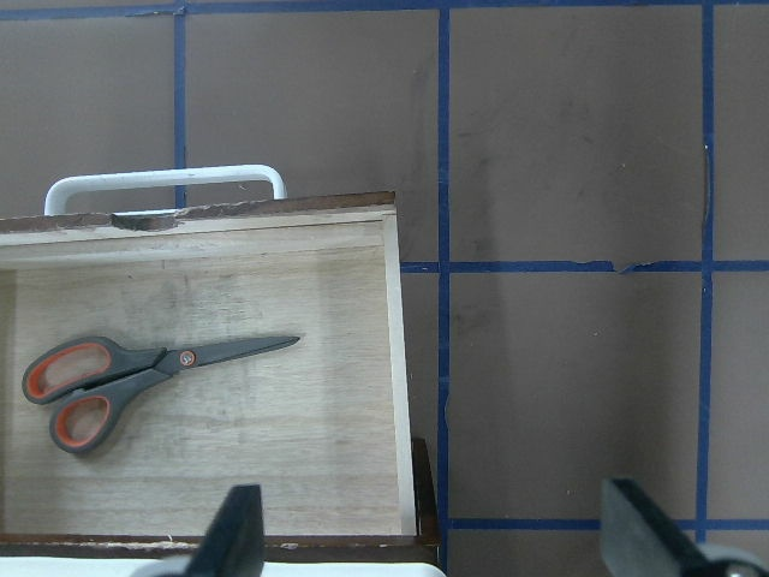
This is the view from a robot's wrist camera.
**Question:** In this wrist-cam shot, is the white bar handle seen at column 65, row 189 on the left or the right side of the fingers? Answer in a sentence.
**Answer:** Relative to the gripper, the white bar handle seen at column 65, row 189 is on the left.

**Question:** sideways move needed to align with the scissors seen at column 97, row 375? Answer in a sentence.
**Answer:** Lining my fingers up with the scissors seen at column 97, row 375 takes a sideways move of 21.7 cm to the left.

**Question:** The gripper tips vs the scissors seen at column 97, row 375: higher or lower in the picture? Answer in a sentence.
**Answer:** In the picture, the gripper tips appear lower than the scissors seen at column 97, row 375.

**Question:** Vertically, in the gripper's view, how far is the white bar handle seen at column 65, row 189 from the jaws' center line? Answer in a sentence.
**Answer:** On the wrist cam picture, the white bar handle seen at column 65, row 189 is away from where the fingers aim, vertically, by 10.3 cm up.

